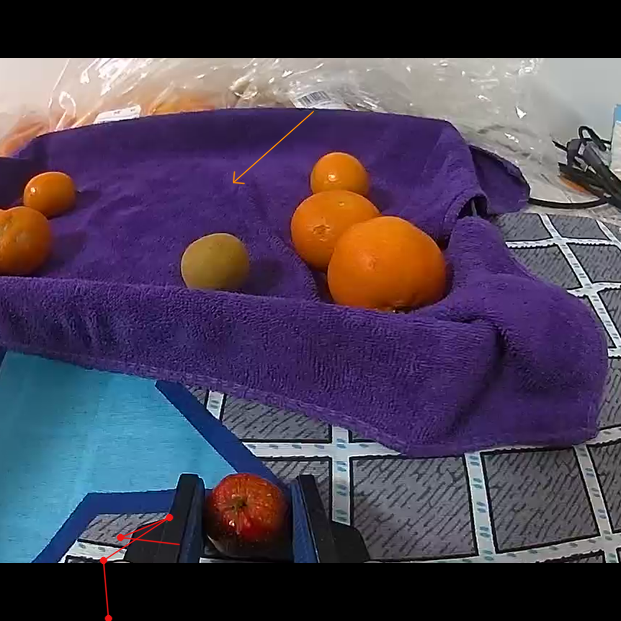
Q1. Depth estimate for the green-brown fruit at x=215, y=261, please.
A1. Its depth is about 0.17 m.

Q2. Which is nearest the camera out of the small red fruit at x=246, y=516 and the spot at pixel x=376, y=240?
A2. The closer one is the small red fruit at x=246, y=516.

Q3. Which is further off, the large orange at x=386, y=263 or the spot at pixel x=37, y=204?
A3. The farther one is the spot at pixel x=37, y=204.

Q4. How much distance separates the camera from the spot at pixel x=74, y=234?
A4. Close to 0.23 m.

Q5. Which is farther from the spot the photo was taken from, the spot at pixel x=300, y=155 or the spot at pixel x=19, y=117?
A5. The spot at pixel x=19, y=117 is more distant.

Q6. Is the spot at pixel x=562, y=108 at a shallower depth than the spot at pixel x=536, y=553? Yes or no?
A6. no

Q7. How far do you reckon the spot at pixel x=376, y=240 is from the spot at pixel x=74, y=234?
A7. Somewhere around 0.18 m.

